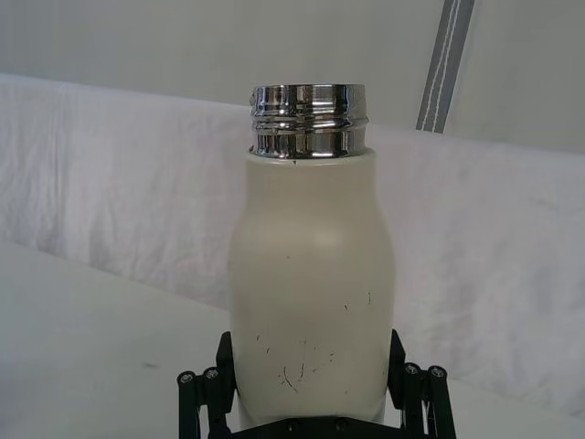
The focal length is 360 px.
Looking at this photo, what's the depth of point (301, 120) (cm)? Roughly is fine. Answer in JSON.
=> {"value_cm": 12}
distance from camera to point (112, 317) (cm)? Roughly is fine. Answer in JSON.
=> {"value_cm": 49}
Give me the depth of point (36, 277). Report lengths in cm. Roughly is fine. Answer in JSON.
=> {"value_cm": 57}
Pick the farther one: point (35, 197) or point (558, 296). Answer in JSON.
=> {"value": "point (35, 197)"}
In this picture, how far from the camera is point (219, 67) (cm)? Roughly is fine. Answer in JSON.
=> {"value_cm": 82}
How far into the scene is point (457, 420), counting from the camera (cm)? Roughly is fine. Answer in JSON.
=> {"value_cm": 40}
